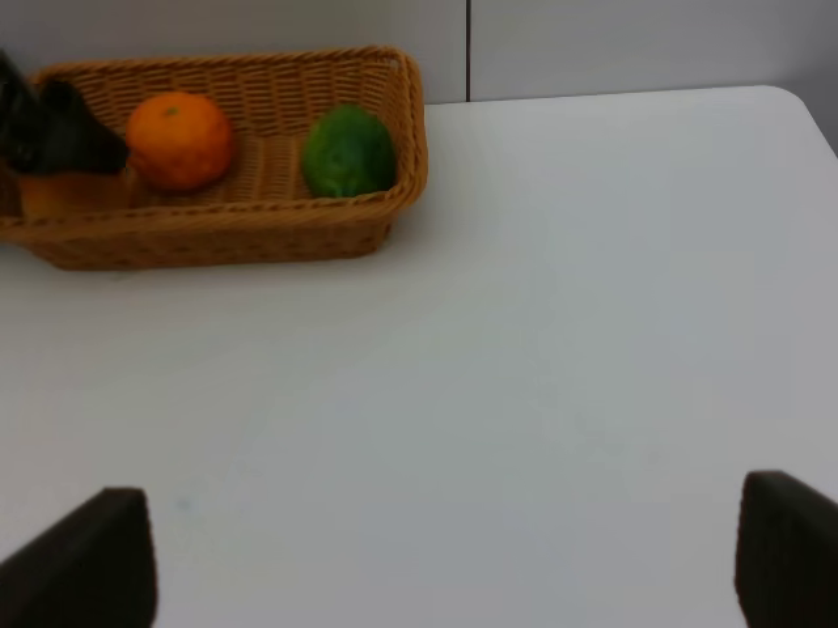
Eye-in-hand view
Approach-axis distance from fingertips to the tan basket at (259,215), please. 0.365 m
left or right of the gripper, the tan basket? left
